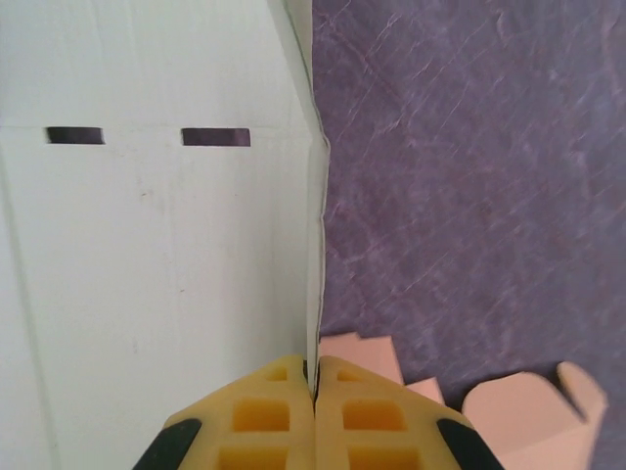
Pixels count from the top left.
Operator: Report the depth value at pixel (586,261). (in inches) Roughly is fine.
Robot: 10
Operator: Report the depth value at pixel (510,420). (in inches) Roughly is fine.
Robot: 9
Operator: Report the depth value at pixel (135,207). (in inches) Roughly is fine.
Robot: 5
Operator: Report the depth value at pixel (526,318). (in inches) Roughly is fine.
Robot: 9
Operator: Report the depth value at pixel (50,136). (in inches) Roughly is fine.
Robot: 5
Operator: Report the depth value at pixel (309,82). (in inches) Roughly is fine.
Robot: 6
